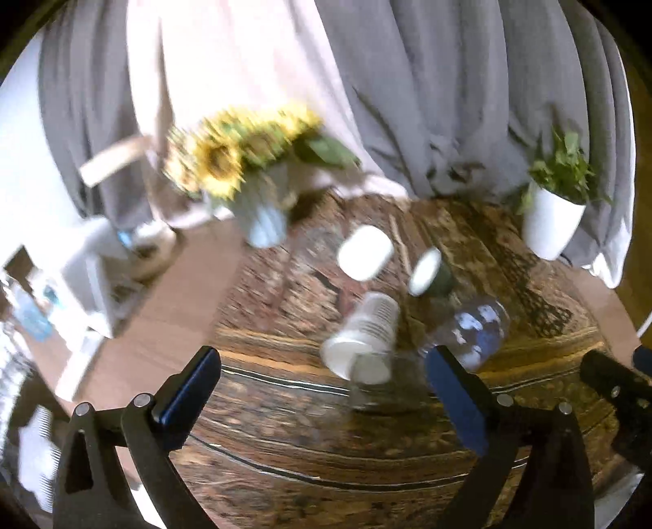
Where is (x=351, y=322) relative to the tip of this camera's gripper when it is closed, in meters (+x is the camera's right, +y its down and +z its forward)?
(0.030, 0.014, 0.130)

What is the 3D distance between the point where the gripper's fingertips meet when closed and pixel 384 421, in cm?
16.2

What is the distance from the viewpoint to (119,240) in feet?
1.101

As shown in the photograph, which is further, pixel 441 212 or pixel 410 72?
pixel 441 212

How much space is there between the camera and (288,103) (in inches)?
16.34

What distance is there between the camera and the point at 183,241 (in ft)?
1.838

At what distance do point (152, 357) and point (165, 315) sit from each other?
89 millimetres

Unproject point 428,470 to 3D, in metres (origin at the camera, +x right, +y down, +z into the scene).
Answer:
(0.103, 0.189, 0.173)

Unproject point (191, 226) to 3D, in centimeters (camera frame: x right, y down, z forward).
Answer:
(-36.6, -13.7, 62.0)

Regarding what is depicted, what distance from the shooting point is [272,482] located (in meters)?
0.180

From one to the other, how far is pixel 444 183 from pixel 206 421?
24.04 inches

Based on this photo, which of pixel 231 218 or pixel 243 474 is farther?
pixel 231 218

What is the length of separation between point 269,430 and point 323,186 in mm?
493

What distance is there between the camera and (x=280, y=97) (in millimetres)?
407

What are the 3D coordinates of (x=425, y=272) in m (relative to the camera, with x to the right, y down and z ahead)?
(0.146, -0.005, 0.337)

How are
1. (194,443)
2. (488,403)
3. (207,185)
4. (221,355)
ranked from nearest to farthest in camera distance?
1. (488,403)
2. (194,443)
3. (221,355)
4. (207,185)

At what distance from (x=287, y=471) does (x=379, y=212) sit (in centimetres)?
52.6

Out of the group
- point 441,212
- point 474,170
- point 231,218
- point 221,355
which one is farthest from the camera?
point 231,218

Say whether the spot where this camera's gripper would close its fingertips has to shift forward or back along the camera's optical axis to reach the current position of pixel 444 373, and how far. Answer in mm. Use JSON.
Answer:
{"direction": "back", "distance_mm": 41}

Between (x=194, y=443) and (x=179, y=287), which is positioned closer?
(x=194, y=443)

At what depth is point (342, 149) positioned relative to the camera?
17.23 inches

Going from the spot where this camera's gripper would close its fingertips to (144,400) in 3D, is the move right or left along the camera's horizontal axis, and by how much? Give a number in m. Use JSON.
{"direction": "left", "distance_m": 0.062}

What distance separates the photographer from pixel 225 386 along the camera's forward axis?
26.8 centimetres

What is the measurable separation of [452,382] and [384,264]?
0.308 m

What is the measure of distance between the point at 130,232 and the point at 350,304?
76.3 centimetres

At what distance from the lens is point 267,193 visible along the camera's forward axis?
1.329ft

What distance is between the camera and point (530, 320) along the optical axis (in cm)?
28.3
